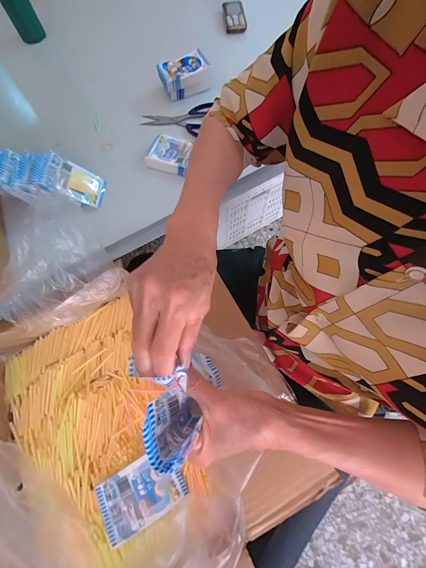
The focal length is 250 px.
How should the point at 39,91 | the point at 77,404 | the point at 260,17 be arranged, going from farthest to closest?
the point at 260,17, the point at 39,91, the point at 77,404

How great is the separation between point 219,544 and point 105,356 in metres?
0.290

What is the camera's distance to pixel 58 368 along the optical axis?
395 millimetres

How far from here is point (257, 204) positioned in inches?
41.55

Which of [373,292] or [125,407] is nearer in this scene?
[373,292]

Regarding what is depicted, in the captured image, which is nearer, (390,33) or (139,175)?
(390,33)

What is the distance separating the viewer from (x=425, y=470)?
0.744ft

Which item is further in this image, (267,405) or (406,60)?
(267,405)

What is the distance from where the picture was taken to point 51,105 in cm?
108.9

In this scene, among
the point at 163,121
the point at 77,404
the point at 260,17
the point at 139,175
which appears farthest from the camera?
the point at 260,17

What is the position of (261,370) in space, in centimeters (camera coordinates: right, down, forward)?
(6.7, 12.0, 34.3)

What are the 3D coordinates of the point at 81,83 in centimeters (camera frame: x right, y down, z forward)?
(-57.3, -87.3, 108.0)

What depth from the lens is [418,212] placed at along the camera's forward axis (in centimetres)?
17.9

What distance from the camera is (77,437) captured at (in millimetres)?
363

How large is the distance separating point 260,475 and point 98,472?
225mm

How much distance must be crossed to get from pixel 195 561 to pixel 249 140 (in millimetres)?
486

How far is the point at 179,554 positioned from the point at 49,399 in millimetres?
267

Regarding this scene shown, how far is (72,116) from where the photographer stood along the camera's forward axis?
1.196m

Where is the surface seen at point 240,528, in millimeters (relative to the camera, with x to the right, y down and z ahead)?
(30, 267, 272)

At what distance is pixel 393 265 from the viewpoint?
0.627ft

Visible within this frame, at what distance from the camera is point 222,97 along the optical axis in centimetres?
30.7

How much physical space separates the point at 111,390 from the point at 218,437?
239mm

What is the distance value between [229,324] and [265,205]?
0.866m
